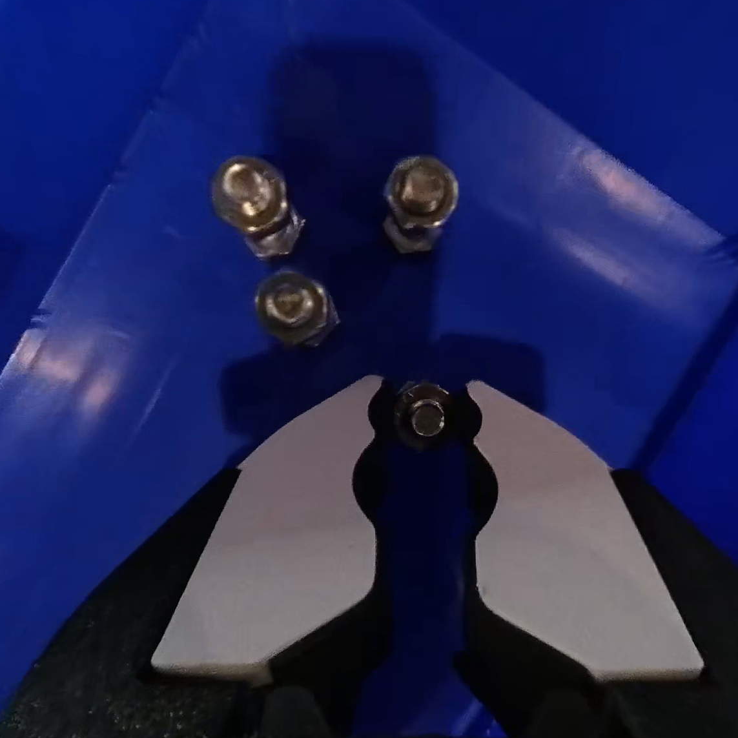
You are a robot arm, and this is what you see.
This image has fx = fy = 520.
is point [136, 425] behind the blue bin at pixel [681, 73] depth-wise
(A) No
(B) Yes
-> B
is point [423, 161] behind point [381, 192] depth-wise
(A) Yes
(B) No
-> B
is point [314, 570] behind point [441, 458] depth-wise
(A) Yes
(B) No
-> B
Depth estimate for point [516, 67], please.
(A) 8.1 cm
(B) 15.2 cm
(C) 4.3 cm
-> B
